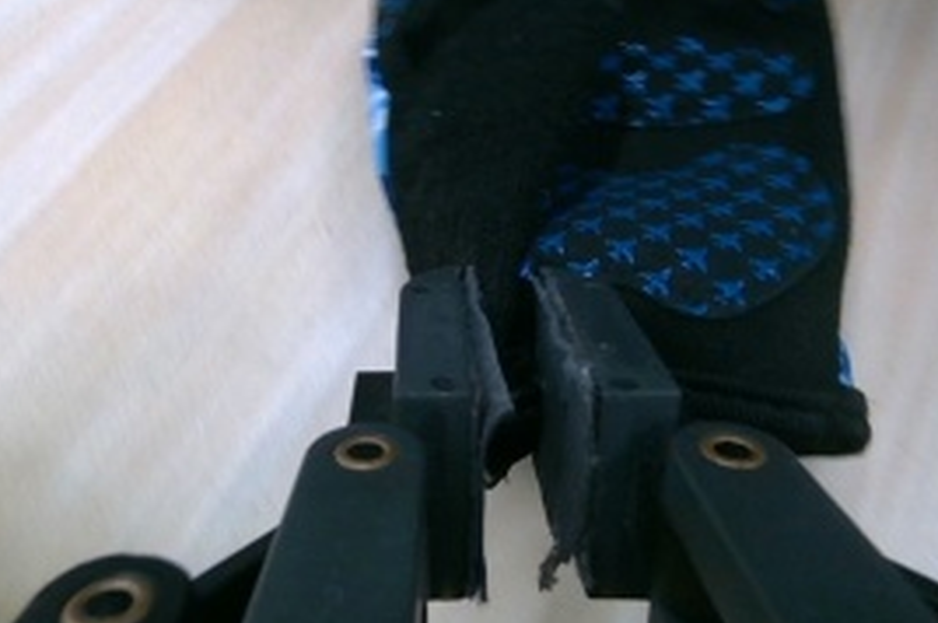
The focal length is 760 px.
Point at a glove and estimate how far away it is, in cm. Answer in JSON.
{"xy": [603, 68], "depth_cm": 11.8}
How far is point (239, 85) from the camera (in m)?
0.180
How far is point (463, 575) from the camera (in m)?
0.075
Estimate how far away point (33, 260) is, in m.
0.158
